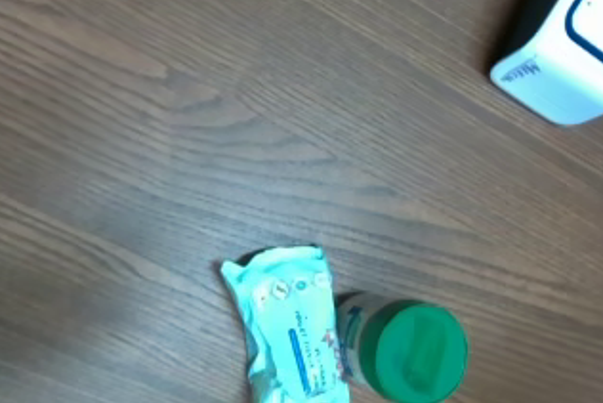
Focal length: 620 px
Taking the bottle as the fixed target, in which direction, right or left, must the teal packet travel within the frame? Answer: right
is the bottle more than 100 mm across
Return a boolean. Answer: False
